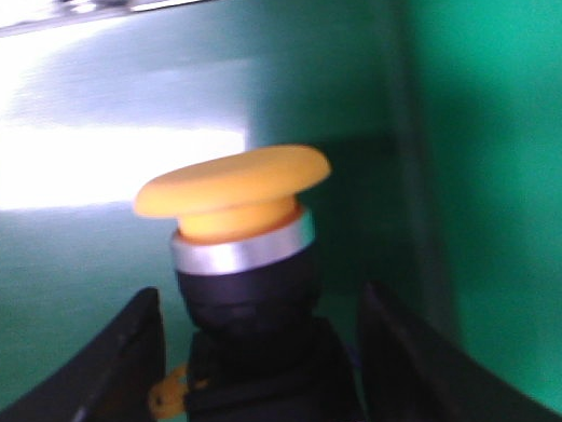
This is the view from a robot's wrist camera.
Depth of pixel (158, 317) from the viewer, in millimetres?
about 104 millimetres

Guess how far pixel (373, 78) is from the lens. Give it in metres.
about 0.153 metres

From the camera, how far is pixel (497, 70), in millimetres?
about 218 millimetres

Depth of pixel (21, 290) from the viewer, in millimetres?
about 166 millimetres

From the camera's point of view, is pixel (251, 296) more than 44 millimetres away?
yep

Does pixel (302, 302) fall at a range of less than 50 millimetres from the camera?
nope

